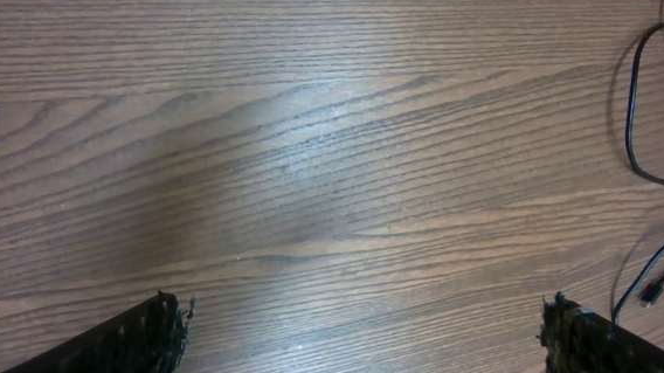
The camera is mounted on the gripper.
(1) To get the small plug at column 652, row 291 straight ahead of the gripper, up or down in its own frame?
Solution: down
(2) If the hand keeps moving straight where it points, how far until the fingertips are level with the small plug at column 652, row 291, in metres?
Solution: 0.241
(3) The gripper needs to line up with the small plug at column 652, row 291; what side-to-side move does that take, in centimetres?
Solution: 30.4 to the right
